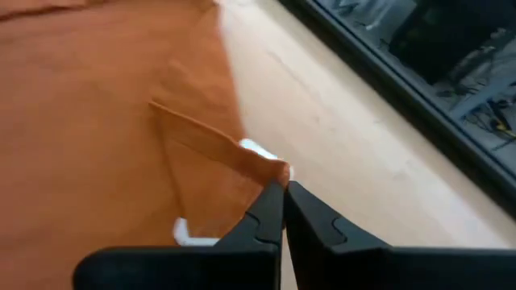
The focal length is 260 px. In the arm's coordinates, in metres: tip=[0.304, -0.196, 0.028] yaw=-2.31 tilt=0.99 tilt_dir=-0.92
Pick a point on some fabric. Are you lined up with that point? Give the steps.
Fabric: at (114, 166)
Going straight down, the gripper lands at: (261, 218)
Gap right in the image ≈ -0.078 m
Gap up in the image ≈ 0.018 m
Image right, in the arm's axes = (cos(yaw), sin(yaw)) = (cos(-2.31), sin(-2.31)) = (-0.674, -0.739)
Image up, in the arm's axes = (-sin(yaw), cos(yaw)) = (0.739, -0.674)
Move = gap right · image right + gap up · image up = -0.078 · (-0.674, -0.739) + 0.018 · (0.739, -0.674) = (0.066, 0.046) m
Goal = tip + move = (0.304, -0.196) + (0.066, 0.046) = (0.370, -0.150) m
Length of the move = √(0.066² + 0.046²) = 0.080 m
Lined up (within 0.02 m)? 0.080 ≥ 0.02, so no
